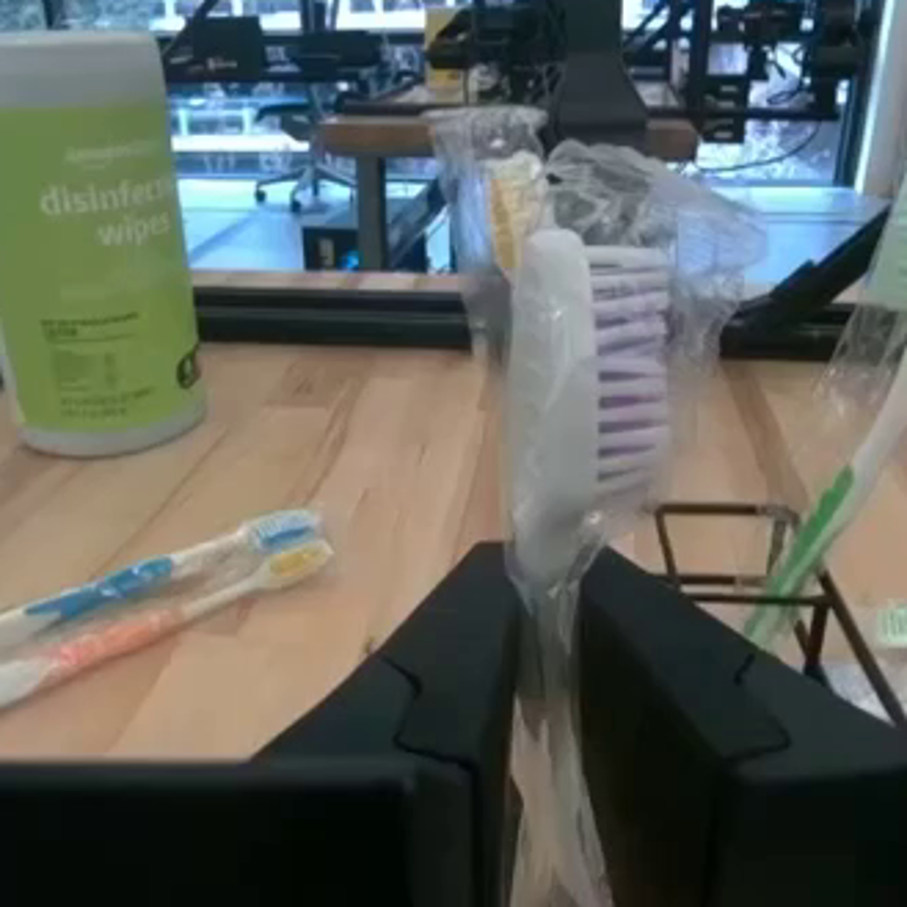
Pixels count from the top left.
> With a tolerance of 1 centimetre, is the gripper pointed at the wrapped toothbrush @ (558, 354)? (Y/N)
N
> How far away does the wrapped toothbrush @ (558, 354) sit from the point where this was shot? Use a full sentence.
The picture puts the wrapped toothbrush @ (558, 354) at a depth of 10.2 centimetres.
